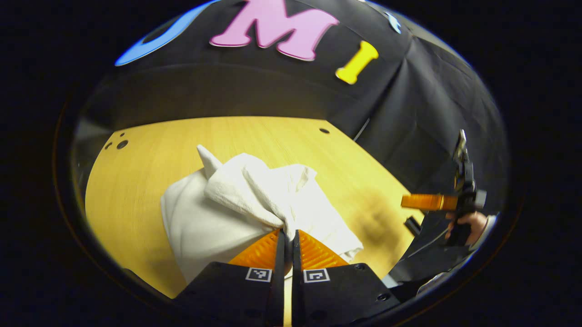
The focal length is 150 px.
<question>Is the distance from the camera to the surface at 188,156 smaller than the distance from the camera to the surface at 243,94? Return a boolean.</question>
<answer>True</answer>
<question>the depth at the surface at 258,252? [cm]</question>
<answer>8.2 centimeters.</answer>
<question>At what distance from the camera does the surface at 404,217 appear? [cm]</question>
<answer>30.8 centimeters.</answer>
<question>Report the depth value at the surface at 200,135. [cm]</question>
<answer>38.0 centimeters.</answer>
